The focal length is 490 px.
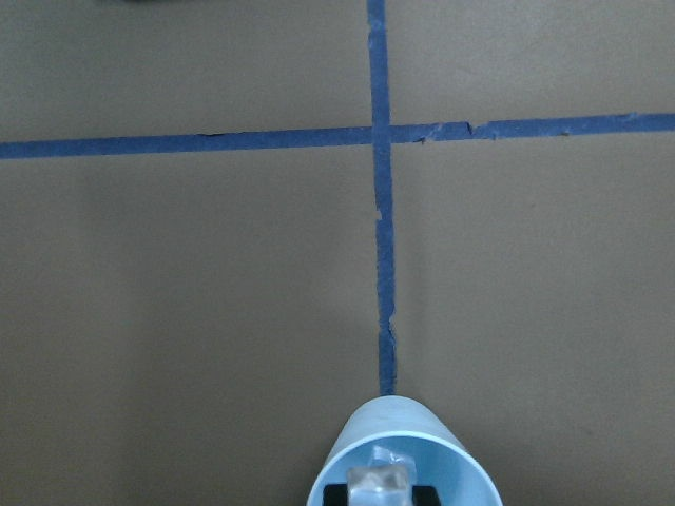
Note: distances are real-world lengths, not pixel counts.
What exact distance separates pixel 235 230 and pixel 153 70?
10.3 cm

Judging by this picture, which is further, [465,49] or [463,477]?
[465,49]

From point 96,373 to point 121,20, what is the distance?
8.03 inches

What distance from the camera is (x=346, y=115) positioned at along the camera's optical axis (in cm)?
27.1

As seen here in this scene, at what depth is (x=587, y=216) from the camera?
26.2 centimetres

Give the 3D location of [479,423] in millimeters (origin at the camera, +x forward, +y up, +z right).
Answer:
(267, -94, 77)

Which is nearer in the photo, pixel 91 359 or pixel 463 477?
pixel 463 477

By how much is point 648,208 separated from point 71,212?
32.1 cm

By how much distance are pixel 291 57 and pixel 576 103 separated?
0.157 meters

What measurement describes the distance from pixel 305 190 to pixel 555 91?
14.6cm

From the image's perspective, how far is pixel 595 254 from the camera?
0.859 feet

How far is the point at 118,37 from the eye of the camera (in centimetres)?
28.0

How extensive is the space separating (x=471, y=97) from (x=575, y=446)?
197mm

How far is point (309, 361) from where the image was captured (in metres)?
0.273

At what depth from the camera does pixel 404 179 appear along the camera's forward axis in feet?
0.882

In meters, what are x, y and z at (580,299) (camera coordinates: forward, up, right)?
(0.263, -0.026, 0.130)

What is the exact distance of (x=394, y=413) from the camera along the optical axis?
0.220m

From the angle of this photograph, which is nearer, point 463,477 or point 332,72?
point 463,477

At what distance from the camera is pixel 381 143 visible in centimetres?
26.9

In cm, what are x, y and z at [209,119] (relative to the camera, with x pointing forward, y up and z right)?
(27.6, 7.5, -7.3)

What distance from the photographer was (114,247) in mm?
280
